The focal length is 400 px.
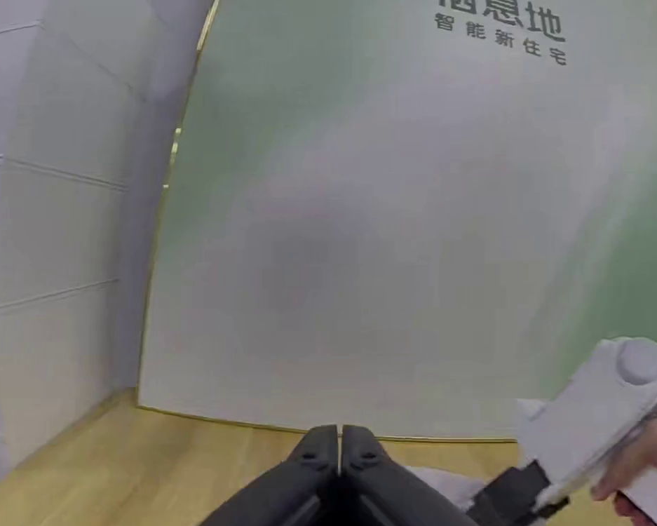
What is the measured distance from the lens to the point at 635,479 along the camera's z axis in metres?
0.193

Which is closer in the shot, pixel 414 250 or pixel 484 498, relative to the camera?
pixel 484 498

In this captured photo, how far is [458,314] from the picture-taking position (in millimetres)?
620

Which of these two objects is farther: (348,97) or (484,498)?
(348,97)

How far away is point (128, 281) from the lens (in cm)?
60.3

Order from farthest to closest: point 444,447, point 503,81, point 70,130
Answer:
point 503,81 > point 444,447 > point 70,130

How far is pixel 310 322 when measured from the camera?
605mm

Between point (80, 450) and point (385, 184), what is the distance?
1.943 feet

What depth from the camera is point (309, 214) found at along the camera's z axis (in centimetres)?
61.5

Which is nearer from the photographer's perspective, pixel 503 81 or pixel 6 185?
pixel 6 185

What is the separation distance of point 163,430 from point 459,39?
84.9 cm

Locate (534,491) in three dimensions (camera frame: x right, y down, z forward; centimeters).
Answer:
(15.4, 17.1, 24.1)

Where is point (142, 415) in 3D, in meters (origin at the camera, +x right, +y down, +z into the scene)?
(-0.294, 0.240, 0.557)

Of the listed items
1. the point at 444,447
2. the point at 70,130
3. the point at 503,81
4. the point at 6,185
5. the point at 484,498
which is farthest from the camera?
the point at 503,81

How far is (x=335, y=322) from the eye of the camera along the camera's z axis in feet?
1.992

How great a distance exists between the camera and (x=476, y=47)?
2.173ft

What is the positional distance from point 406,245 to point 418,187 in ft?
0.325

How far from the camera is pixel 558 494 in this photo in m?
0.232

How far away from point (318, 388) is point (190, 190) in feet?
1.219

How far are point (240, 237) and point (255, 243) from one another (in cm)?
2.6

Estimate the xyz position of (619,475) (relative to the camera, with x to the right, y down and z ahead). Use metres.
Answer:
(0.200, 0.147, 0.201)

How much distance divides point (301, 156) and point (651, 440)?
579 millimetres

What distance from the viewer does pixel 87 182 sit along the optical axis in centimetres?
47.4
